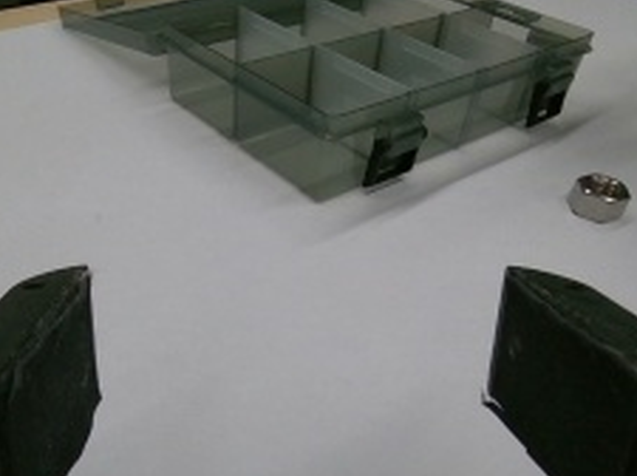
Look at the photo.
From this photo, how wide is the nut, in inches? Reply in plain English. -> The nut: about 0.9 in.
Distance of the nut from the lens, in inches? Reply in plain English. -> It's 10.7 in away.
